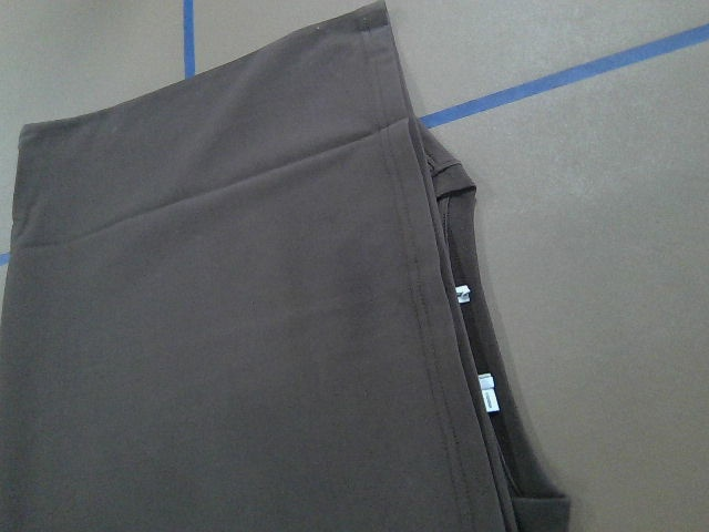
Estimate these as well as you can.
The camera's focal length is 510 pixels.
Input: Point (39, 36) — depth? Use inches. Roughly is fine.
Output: 20 inches
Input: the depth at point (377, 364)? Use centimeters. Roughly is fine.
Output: 29 centimeters
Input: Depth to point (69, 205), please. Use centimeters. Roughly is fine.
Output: 42 centimeters
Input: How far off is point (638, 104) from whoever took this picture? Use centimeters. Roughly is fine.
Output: 29 centimeters
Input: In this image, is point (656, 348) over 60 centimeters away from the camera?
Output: no
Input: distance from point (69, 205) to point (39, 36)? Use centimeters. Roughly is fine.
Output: 22 centimeters
